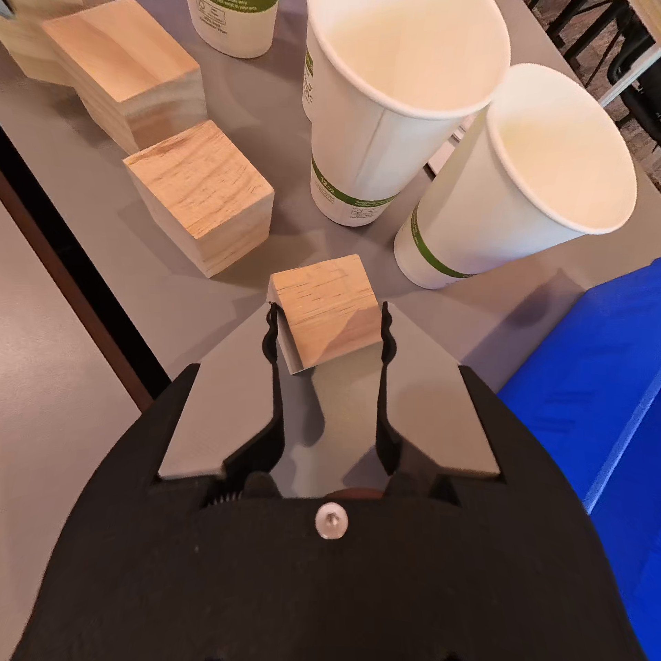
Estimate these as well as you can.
what is distance of the small wooden cube seen at x=324, y=307 to the camera
Say it as you would aloud. One hundred forty-three millimetres.
What is the distance between the camera and the blue bin seen at x=590, y=375? Say it as you would aloud. One hundred fifty-nine millimetres.
Determine whether point x=235, y=43 or point x=127, y=178 is closer to the camera. Point x=127, y=178.
I'd like to know which is nearer the camera: point x=244, y=398 or point x=365, y=587. Point x=365, y=587.
Say the depth of point x=523, y=210. Say it as you would aloud. One hundred twenty-three millimetres.
What distance separates point x=632, y=651 from the camera? Say it as you would aloud. Forty millimetres.
Length of the straight line joining the blue bin seen at x=590, y=375 and the small wooden cube seen at x=324, y=307? Say it as you would aloud. One hundred fifty-eight millimetres.
Please report the distance between the lens and point x=337, y=98. Say it as you would aloud. One hundred twenty millimetres.
